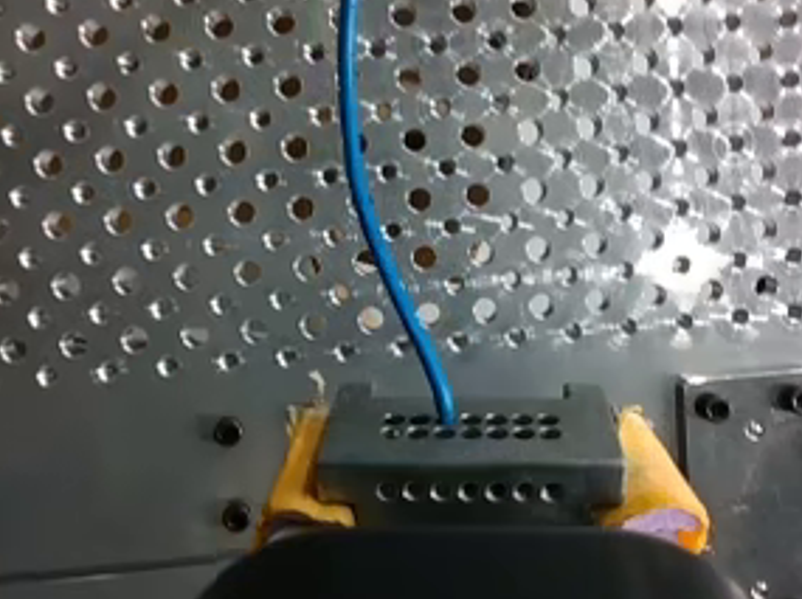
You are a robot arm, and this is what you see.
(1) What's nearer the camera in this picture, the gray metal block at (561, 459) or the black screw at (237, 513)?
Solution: The gray metal block.
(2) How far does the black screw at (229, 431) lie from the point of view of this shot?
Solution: 11.6 in.
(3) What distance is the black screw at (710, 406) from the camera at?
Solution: 11.6 in.
